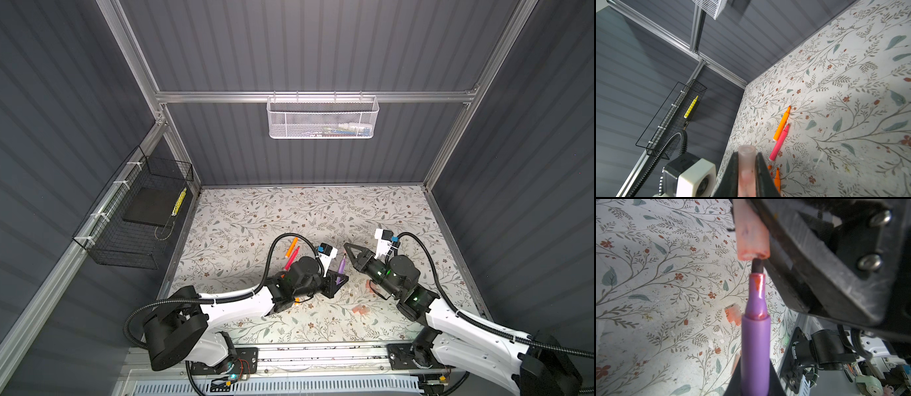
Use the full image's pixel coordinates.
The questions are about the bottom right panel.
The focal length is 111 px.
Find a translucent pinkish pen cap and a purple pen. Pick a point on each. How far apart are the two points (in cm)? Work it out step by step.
Translucent pinkish pen cap: pixel (750, 233), depth ≈ 4.6 cm
Purple pen: pixel (756, 335), depth ≈ 5.0 cm
Difference in the image plane ≈ 4.1 cm
Depth difference = 5.0 - 4.6 = 0.4 cm
Total distance = √(difference in the image plane² + depth difference²) = √(4.1² + 0.4²) = 4.1 cm
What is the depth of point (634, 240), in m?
0.208
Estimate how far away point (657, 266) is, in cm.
21.5
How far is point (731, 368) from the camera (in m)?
0.224
